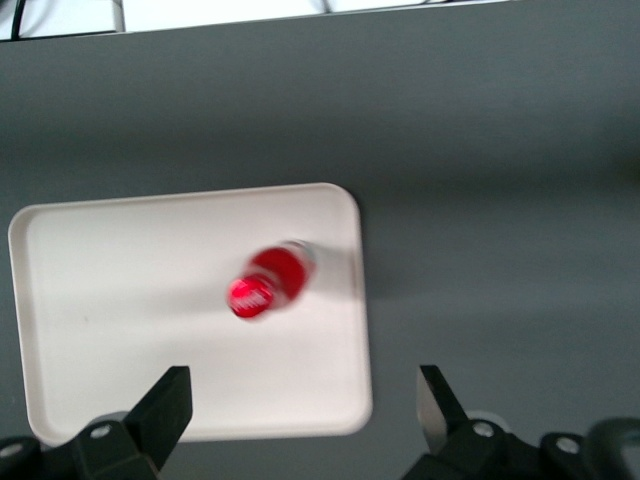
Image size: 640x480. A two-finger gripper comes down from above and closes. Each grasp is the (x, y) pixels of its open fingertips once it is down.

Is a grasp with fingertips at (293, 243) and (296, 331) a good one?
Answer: No

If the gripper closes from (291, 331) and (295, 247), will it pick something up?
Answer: No

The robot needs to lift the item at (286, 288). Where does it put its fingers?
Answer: [[208, 286], [320, 290]]

